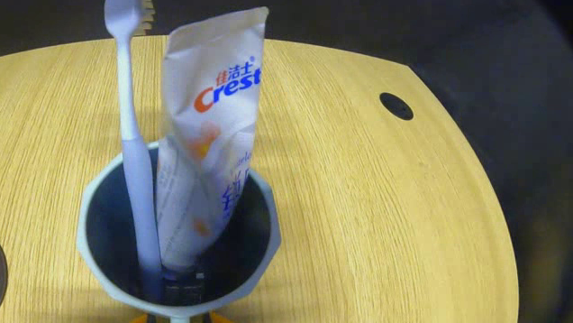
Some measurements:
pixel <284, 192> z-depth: 25.3 cm
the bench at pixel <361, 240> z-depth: 25.4 cm
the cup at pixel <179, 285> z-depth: 12.5 cm
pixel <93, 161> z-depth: 20.5 cm
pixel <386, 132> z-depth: 36.6 cm
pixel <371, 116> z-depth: 37.4 cm
